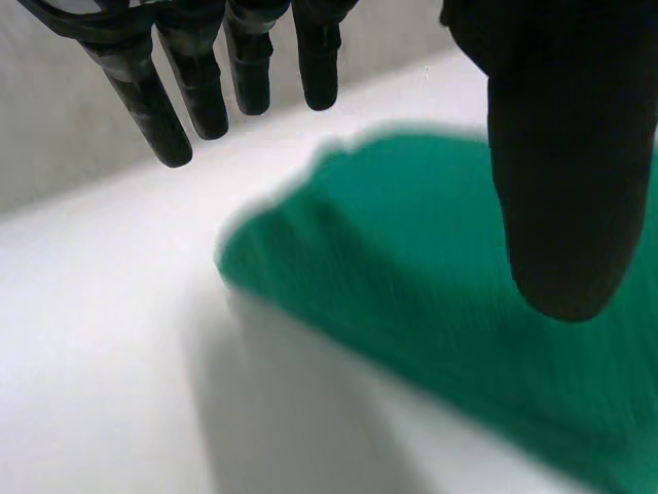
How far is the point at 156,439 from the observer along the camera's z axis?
0.724 feet

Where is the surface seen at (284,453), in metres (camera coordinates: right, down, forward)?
(-0.024, 0.107, 0.211)

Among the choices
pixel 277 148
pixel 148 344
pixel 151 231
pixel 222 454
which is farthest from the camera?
pixel 277 148

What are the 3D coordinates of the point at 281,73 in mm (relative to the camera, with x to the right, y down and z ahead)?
(-81, -295, 672)

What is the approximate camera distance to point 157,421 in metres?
0.229

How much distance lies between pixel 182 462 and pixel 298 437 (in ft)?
0.202

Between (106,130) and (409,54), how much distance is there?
0.541 metres

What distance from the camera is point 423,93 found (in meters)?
0.580

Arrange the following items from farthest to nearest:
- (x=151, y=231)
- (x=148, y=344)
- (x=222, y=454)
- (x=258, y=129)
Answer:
1. (x=258, y=129)
2. (x=151, y=231)
3. (x=148, y=344)
4. (x=222, y=454)

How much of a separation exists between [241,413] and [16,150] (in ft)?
1.859

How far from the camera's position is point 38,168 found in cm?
58.5

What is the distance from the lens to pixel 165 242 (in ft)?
1.177

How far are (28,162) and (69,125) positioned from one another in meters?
0.079

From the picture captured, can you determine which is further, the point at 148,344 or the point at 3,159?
the point at 3,159

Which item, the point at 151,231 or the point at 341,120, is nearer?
the point at 151,231

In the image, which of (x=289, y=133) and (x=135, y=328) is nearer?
(x=135, y=328)

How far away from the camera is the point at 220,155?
53.9 cm

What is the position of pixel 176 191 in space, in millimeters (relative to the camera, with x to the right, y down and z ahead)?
(-175, -67, 459)

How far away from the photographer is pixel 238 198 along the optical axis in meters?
0.406

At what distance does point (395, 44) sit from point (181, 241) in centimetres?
58.3

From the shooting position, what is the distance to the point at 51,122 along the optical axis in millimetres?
569

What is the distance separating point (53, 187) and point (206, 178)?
300 millimetres

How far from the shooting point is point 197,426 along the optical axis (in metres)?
0.225
